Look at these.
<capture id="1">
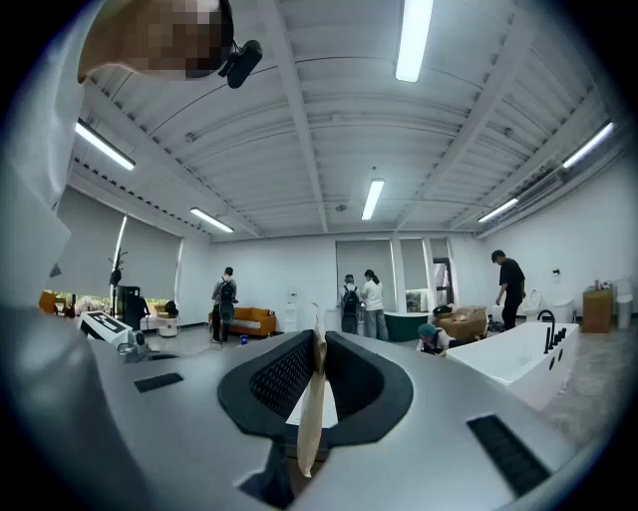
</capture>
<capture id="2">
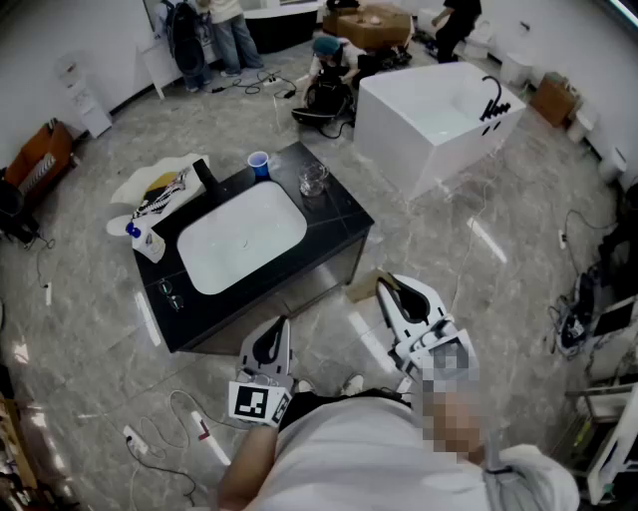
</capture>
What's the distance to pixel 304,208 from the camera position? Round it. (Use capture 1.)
About 307 cm.
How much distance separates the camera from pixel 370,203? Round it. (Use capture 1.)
About 232 cm.
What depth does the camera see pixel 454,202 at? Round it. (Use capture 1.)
About 235 cm.
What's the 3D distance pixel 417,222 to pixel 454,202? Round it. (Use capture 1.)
About 124 cm.
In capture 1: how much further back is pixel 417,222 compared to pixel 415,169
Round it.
About 169 cm.
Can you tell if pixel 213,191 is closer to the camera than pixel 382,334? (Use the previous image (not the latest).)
Yes.
